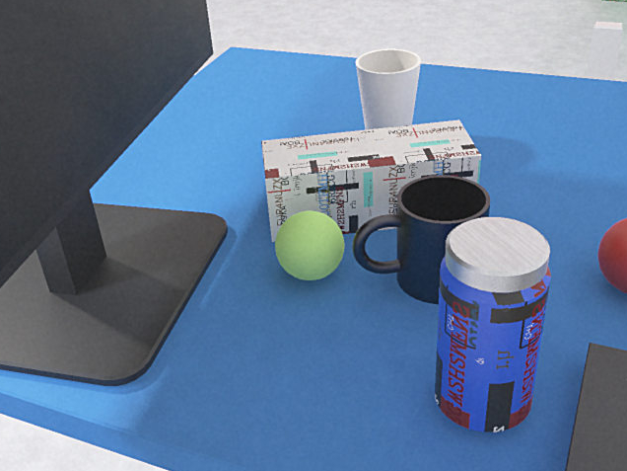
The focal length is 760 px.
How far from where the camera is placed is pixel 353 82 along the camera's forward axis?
95.8 cm

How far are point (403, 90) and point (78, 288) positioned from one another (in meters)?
0.37

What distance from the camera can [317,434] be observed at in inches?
19.47

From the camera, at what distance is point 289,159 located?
0.66 meters

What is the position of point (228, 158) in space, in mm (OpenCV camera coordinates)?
(-92, -83, 813)

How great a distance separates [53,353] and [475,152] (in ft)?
1.25

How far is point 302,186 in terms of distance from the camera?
64.9 cm

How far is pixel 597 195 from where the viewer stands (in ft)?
2.33

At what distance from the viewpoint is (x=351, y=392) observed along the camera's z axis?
20.62 inches

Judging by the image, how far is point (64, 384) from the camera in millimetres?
544

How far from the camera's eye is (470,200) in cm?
60.5

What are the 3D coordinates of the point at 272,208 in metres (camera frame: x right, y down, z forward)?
(-0.036, -0.023, 0.658)

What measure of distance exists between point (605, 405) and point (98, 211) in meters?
0.47

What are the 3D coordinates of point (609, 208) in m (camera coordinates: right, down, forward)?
(0.266, -0.024, 0.691)

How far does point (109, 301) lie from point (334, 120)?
0.38 meters

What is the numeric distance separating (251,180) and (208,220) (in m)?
0.09

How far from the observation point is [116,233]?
687 mm
